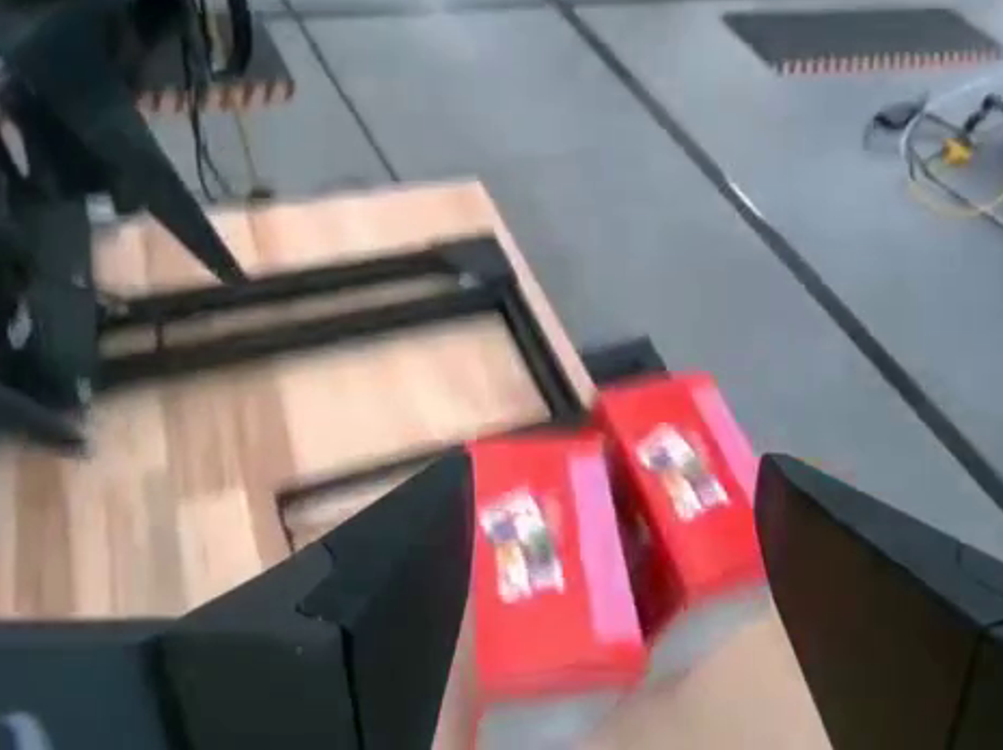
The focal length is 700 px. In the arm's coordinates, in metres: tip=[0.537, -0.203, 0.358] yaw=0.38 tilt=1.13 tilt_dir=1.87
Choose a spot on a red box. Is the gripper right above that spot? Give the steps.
Red box: at (557, 630)
Spot straight below the gripper: (536, 690)
Offset right in the image ≈ 0.005 m
Offset up in the image ≈ 0.014 m
Image right, in the arm's axes = (cos(yaw), sin(yaw)) = (cos(0.38), sin(0.38)) = (0.929, 0.371)
Image up, in the arm's axes = (-sin(yaw), cos(yaw)) = (-0.371, 0.929)
Move = offset right * image right + offset up * image up = 0.005 * (0.929, 0.371) + 0.014 * (-0.371, 0.929) = (-0.001, 0.015) m
Target = tip + move = (0.537, -0.203) + (-0.001, 0.015) = (0.536, -0.188) m
Distance to move = sqrt((-0.001)^2 + 0.015^2) = 0.015 m
Lined up (within 0.02 m)? 0.015 < 0.02, so yes
